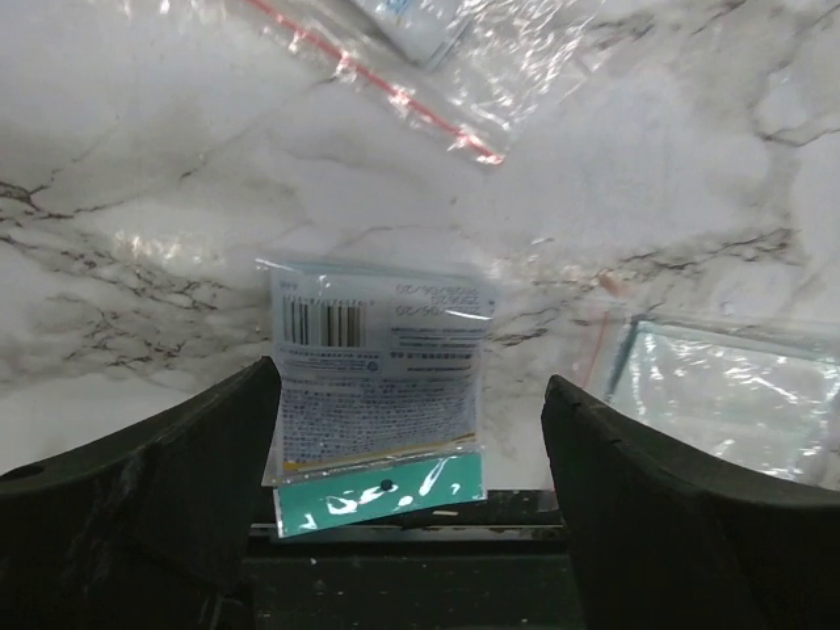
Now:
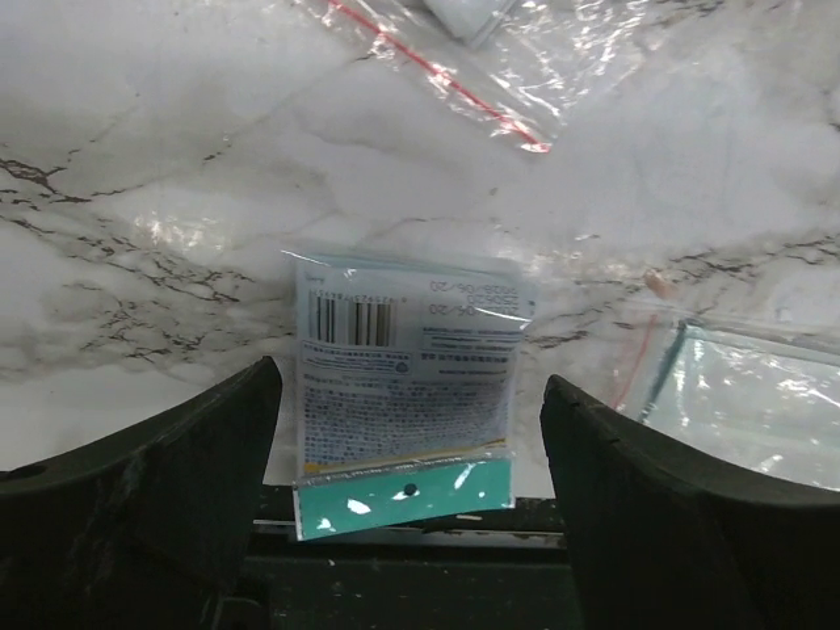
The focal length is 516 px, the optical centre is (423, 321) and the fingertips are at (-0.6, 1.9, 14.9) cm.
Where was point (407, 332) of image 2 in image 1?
[376, 333]
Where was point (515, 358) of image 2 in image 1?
[478, 355]
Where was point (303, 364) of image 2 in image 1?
[280, 366]
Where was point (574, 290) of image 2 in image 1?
[533, 290]
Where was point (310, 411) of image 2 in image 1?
[287, 411]
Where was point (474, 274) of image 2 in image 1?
[437, 278]
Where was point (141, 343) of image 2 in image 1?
[123, 351]
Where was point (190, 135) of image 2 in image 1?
[168, 154]
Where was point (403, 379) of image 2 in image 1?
[374, 378]
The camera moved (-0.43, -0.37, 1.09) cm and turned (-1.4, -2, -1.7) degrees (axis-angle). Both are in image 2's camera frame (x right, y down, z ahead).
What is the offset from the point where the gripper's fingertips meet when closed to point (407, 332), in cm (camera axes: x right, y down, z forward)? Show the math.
Same point in image 1: (376, 333)
Lens distortion: small
With the camera's turn undone = (376, 333) rotated by (1.4, 2, 1.7) degrees = (394, 319)
Shift in x = 394 - 407 = -13 px
Pixels from centre = 394 - 423 = -29 px
Depth = (focal length × move right - pixels from centre × move ahead) / shift = (516 × (-0.43) - (-29) × 1.09) / (-13) = (-221.88 - (-31.61)) / (-13) = -190.27 / (-13) = 14.6 cm
Right of the camera = (x - centre x) × depth / focal length = (407 - 423) × 14.6 / 516 = -0.5 cm
Down from the camera = (y - centre y) × depth / focal length = (332 - 321) × 14.6 / 516 = 0.3 cm
From the fingertips = (right, down, depth) - fingertips = (-0.5, 0.3, 14.6) - (-0.6, 1.9, 14.9) = (0.1, -1.6, -0.3) cm
Would the fingertips close on that exact spot? maybe
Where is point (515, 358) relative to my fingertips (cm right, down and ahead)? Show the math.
Same point in image 1: (478, 355)
Lens distortion: small
With the camera's turn undone = (478, 355) rotated by (1.4, 2, 1.7) degrees = (495, 344)
Shift in x = 495 - 515 = -20 px
Pixels from centre = 495 - 423 = 72 px
Depth = (focal length × move right - pixels from centre × move ahead) / shift = (516 × (-0.43) - 72 × 1.09) / (-20) = (-221.88 - 78.48) / (-20) = -300.36 / (-20) = 15.0 cm
Right of the camera = (x - centre x) × depth / focal length = (515 - 423) × 15.0 / 516 = 2.7 cm
Down from the camera = (y - centre y) × depth / focal length = (358 - 321) × 15.0 / 516 = 1.1 cm
From the fingertips = (right, down, depth) - fingertips = (2.7, 1.1, 15.0) - (-0.6, 1.9, 14.9) = (3.3, -0.8, 0.1) cm
Would the fingertips close on that exact spot? maybe
